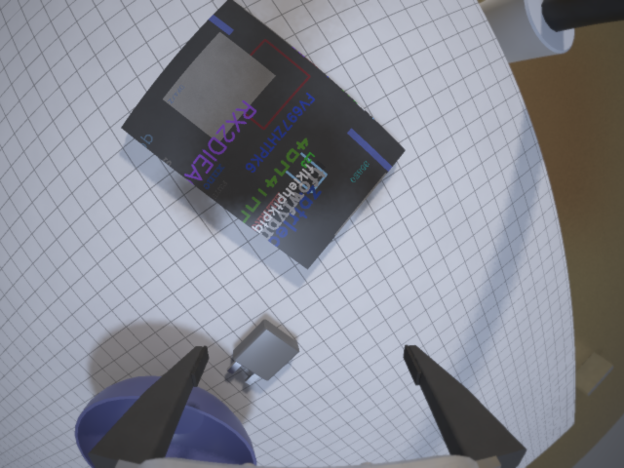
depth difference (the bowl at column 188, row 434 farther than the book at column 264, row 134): 6.9 cm.
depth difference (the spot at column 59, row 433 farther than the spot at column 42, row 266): 4.7 cm.
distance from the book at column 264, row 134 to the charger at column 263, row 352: 18.4 cm.
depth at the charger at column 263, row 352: 28.6 cm.
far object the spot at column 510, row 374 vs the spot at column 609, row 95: The spot at column 609, row 95.
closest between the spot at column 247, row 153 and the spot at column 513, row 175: The spot at column 247, row 153.
